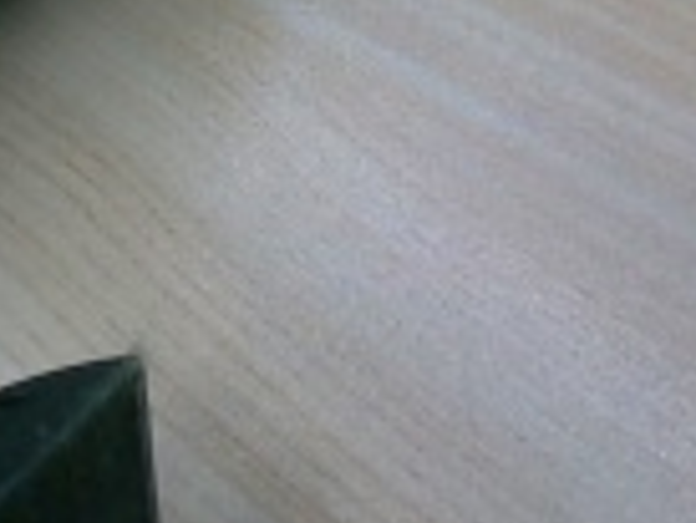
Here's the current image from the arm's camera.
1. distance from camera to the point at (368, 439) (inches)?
4.2 inches
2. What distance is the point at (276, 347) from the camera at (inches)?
4.5 inches
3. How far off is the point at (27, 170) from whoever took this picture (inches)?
5.1 inches
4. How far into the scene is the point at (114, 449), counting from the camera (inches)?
3.1 inches
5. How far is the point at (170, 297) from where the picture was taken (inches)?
4.7 inches
